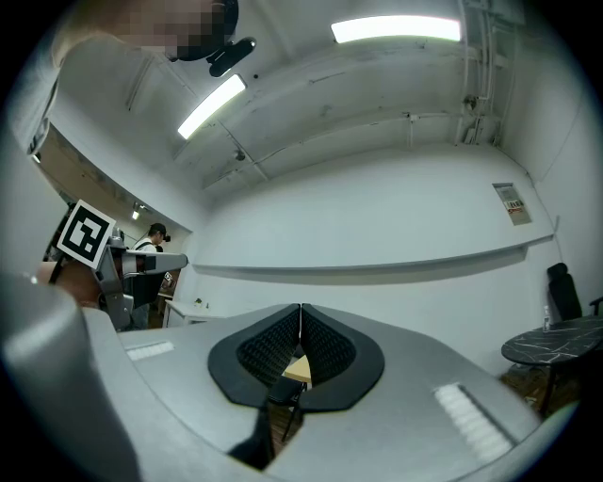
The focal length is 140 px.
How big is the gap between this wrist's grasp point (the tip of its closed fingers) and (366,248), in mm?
1227

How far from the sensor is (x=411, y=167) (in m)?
1.35

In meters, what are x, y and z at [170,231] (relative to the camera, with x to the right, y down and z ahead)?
(-2.838, -0.101, 2.391)

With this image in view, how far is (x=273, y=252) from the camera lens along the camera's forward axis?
159.5 cm

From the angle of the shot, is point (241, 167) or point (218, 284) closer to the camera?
point (218, 284)

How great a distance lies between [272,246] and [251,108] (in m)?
1.92

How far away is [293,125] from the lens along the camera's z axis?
1.72 meters

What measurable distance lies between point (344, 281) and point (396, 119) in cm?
193.0

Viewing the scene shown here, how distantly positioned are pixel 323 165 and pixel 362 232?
1258 mm

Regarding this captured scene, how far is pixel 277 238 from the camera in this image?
167.3cm

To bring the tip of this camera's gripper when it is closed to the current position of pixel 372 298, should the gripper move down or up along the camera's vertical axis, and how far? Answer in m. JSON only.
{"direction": "down", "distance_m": 0.504}

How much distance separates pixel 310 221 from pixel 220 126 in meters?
1.86

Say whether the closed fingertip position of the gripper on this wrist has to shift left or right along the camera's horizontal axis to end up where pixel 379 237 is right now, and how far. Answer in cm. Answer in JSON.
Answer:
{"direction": "right", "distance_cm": 69.2}

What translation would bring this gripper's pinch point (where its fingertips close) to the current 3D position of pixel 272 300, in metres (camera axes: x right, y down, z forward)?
(-0.329, 0.678, 1.391)

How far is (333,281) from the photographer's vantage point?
1339 mm

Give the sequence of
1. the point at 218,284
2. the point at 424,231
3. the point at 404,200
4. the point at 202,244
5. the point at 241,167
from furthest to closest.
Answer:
the point at 202,244, the point at 241,167, the point at 218,284, the point at 404,200, the point at 424,231

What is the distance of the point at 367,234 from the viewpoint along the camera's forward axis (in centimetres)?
124.1

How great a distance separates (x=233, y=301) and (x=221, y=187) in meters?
2.26

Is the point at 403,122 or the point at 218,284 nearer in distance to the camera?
the point at 403,122

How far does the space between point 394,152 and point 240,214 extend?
249.0 cm

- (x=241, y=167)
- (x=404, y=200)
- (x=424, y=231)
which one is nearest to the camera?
(x=424, y=231)

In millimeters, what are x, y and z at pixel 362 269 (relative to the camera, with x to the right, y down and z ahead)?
(567, 323, 1277)

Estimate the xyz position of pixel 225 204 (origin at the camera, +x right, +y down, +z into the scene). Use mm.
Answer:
(-1597, -646, 2703)

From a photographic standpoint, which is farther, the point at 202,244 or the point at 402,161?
the point at 202,244

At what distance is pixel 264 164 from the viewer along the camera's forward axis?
2144 millimetres

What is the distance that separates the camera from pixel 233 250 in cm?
192.0

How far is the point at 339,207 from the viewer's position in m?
1.51
